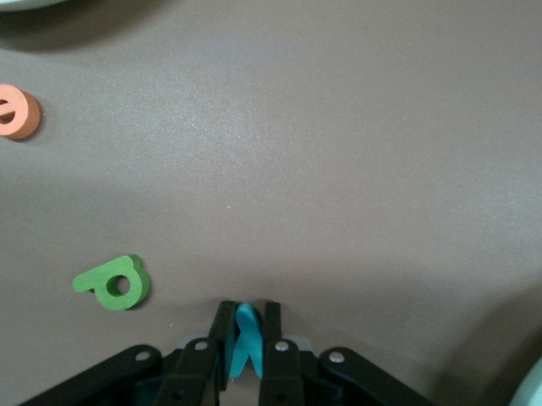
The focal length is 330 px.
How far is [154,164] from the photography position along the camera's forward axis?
165 mm

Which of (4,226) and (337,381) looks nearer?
(337,381)

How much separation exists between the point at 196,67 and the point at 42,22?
0.085 m

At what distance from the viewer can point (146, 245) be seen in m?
0.164

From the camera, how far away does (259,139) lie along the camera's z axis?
0.533 ft

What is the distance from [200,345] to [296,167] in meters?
0.090

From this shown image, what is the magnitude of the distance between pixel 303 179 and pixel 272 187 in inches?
0.62

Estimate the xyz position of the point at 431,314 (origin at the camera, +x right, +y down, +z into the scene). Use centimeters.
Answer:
(7.6, 5.3, 15.6)

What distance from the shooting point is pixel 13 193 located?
0.168 metres

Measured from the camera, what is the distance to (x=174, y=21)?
16.6cm

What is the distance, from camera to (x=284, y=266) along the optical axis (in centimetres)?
16.0

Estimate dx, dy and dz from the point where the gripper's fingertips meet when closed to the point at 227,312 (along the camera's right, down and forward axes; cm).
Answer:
(-1.0, -1.1, -1.6)

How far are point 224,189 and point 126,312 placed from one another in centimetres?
7.9

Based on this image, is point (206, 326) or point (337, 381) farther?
point (206, 326)

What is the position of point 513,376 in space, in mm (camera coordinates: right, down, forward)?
(112, 81, 152)

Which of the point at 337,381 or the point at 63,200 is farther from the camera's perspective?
the point at 63,200

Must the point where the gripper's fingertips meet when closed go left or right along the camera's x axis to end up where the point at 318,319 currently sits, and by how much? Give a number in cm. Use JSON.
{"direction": "right", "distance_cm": 3.3}

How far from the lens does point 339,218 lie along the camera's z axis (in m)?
0.160

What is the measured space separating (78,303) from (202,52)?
0.142m

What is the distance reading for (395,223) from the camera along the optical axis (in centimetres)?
15.8

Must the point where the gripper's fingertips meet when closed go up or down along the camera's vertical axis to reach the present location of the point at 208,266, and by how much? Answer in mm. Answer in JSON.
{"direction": "up", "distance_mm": 29}

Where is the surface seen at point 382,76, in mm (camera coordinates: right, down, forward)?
(54, -63, 160)

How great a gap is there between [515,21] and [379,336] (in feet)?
0.544

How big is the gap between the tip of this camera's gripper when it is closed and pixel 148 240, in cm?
6.6

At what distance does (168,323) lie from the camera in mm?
163
